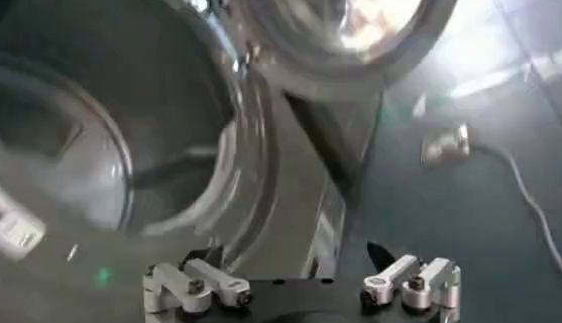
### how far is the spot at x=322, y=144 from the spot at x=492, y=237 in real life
435 mm

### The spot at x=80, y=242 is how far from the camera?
366 mm

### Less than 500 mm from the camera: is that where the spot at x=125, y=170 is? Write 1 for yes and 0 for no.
0

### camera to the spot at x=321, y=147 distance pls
879 mm

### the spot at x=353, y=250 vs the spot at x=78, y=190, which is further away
the spot at x=78, y=190

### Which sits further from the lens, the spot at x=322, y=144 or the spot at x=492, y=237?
the spot at x=322, y=144

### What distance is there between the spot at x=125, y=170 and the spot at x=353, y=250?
792 mm

